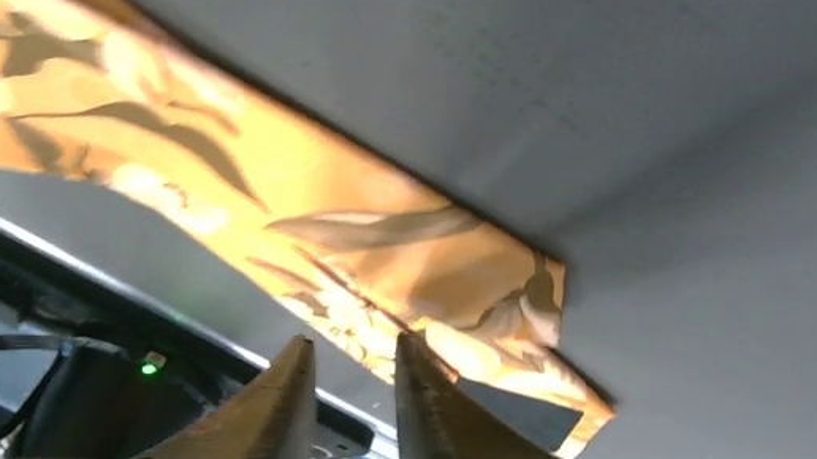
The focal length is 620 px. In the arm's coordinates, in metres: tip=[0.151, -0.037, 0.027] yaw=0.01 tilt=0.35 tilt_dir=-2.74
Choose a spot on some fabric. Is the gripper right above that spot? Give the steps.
Fabric: at (38, 70)
Spot straight below the gripper: (377, 288)
Offset right in the image ~ -0.069 m
Offset up in the image ~ 0.054 m
Image right, in the arm's axes = (cos(yaw), sin(yaw)) = (cos(0.01), sin(0.01)) = (1.000, 0.010)
Image up, in the arm's axes = (-sin(yaw), cos(yaw)) = (-0.010, 1.000)
Move = offset right * image right + offset up * image up = -0.069 * (1.000, 0.010) + 0.054 * (-0.010, 1.000) = (-0.070, 0.053) m
New position = tip + move = (0.151, -0.037) + (-0.070, 0.053) = (0.081, 0.016) m
Distance to move = sqrt((-0.070)**2 + 0.053**2) = 0.088 m
Lined up (within 0.02 m)? 0.088 >= 0.02, so no
